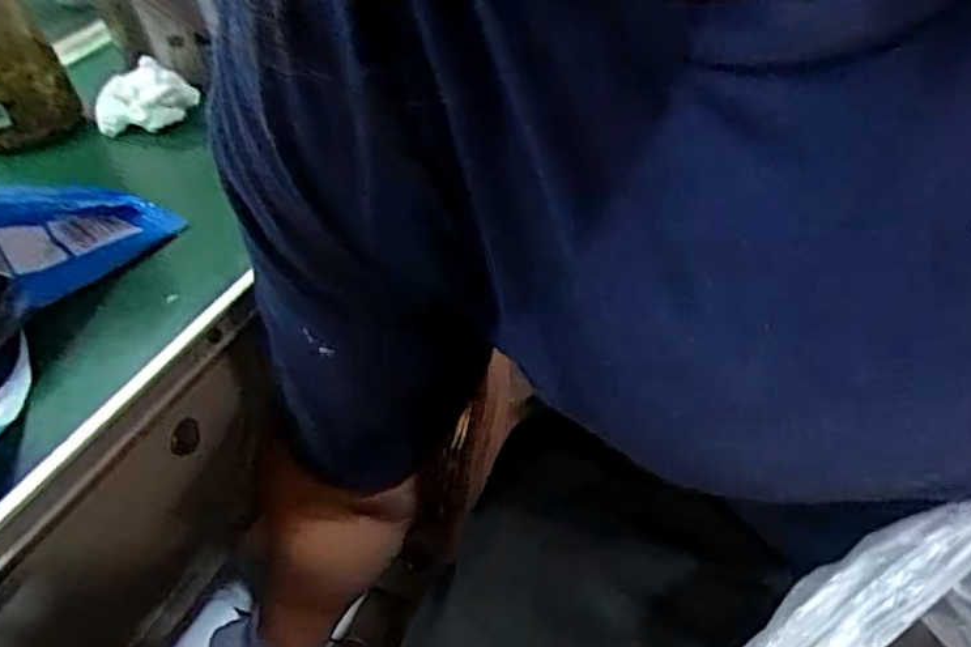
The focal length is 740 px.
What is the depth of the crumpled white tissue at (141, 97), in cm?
51.2
